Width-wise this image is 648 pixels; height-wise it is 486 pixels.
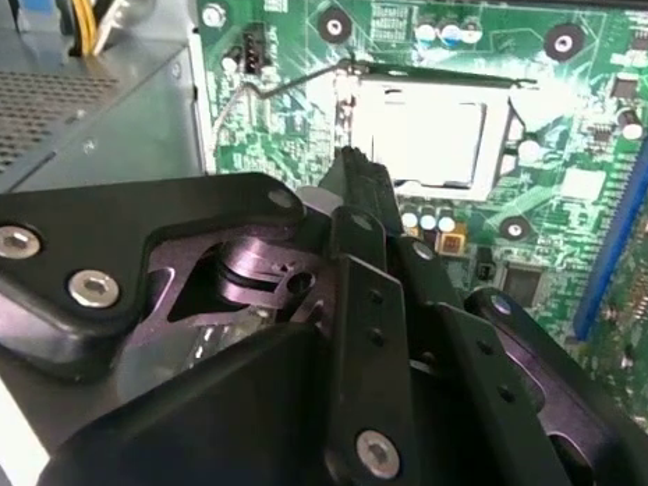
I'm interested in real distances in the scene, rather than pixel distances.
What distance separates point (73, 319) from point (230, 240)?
46mm

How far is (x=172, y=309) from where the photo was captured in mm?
102

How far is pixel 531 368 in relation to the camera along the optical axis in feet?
0.359

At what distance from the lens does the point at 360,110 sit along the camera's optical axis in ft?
0.643

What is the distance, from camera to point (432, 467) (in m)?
0.076

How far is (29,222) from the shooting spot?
7.6 centimetres

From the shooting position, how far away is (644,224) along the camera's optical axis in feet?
0.601

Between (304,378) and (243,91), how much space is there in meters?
0.152

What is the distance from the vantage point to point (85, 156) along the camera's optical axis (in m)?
0.154

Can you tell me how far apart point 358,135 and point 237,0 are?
0.209ft

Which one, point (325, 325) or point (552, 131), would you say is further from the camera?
point (552, 131)

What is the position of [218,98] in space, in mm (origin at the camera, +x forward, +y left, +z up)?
(212, 41, 56)

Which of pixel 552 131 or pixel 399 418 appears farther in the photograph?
pixel 552 131

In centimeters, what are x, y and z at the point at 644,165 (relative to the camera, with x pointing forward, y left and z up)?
(18.7, -10.9, 2.7)

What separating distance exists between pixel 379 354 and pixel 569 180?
154 millimetres

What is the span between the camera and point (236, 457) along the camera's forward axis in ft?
0.210

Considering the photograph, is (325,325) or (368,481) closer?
(368,481)

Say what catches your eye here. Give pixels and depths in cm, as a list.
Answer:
- cpu (422, 138): 19.7 cm
